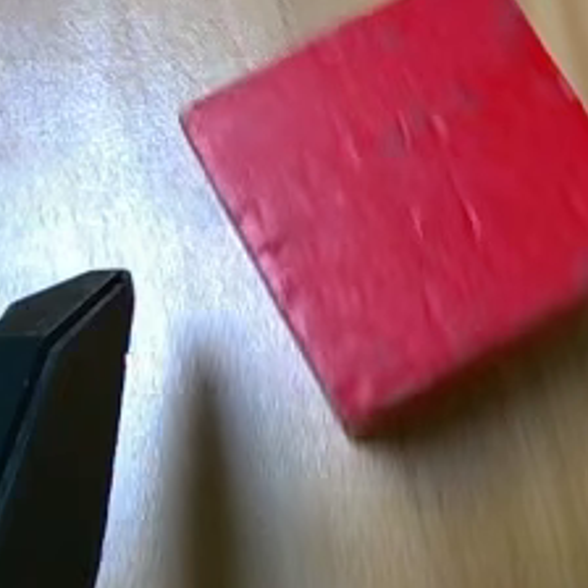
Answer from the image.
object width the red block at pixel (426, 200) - 4 cm
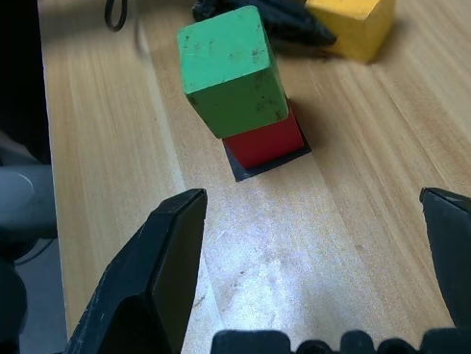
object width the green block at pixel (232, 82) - 4 cm
